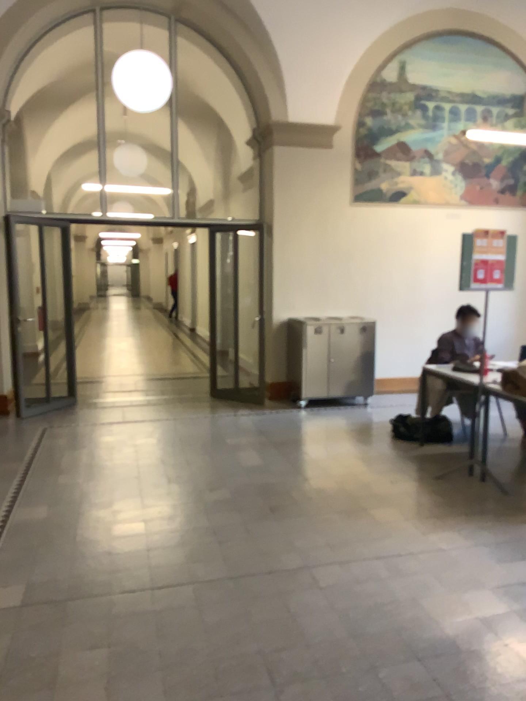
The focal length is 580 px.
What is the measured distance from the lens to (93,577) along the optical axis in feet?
9.57

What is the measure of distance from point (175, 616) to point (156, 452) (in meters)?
2.31

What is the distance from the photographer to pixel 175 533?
3.40 metres

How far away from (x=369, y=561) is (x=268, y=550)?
55 cm

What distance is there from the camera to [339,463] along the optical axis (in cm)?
462

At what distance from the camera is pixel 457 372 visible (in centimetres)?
464

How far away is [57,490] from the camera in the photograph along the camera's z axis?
4.04m

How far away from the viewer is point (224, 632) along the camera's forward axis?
97.6 inches

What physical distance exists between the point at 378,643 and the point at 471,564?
2.93 ft

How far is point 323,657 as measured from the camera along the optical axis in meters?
2.33

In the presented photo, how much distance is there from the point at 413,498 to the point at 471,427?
0.81 m

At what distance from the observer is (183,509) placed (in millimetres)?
3742

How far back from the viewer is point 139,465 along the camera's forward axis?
178 inches

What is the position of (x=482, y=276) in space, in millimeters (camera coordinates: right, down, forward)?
(1539, -463, 4043)

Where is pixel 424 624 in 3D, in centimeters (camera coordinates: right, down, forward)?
(71, 123, 253)

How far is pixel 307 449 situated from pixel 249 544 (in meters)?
1.75

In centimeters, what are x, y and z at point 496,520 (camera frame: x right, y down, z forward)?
(145, 110, 359)
